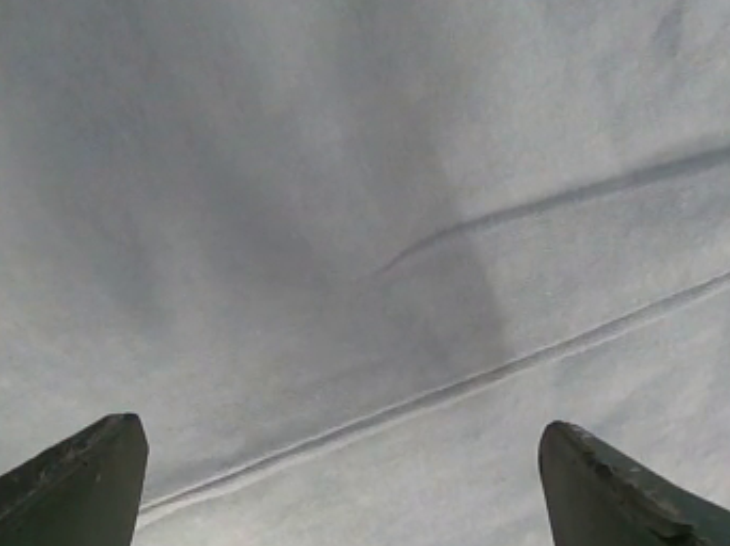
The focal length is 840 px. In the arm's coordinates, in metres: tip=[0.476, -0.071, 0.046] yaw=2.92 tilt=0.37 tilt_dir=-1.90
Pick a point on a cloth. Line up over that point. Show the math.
Cloth: at (355, 146)
Where the gripper would land: (336, 350)
Offset right in the picture ≈ 0.002 m
Offset up in the picture ≈ 0.045 m
Picture right, in the arm's axes = (cos(yaw), sin(yaw)) = (cos(2.92), sin(2.92)) = (-0.976, 0.220)
Picture up, in the arm's axes = (-sin(yaw), cos(yaw)) = (-0.220, -0.976)
Move = offset right × picture right + offset up × picture up = 0.002 × (-0.976, 0.220) + 0.045 × (-0.220, -0.976) = (-0.012, -0.043) m
Target = tip + move = (0.476, -0.071) + (-0.012, -0.043) = (0.464, -0.114) m
Distance to move = √((-0.012)² + (-0.043)²) = 0.045 m
Lined up before the move (within 0.02 m)? 0.045 ≥ 0.02, so no
